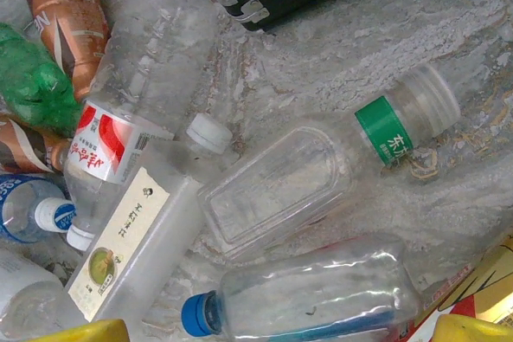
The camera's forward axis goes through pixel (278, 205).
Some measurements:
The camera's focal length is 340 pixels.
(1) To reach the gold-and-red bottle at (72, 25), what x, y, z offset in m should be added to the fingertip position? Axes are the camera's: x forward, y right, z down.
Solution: (0.194, -0.178, -0.190)
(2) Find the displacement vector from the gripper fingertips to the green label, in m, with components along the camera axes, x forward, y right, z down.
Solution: (0.092, 0.056, -0.080)
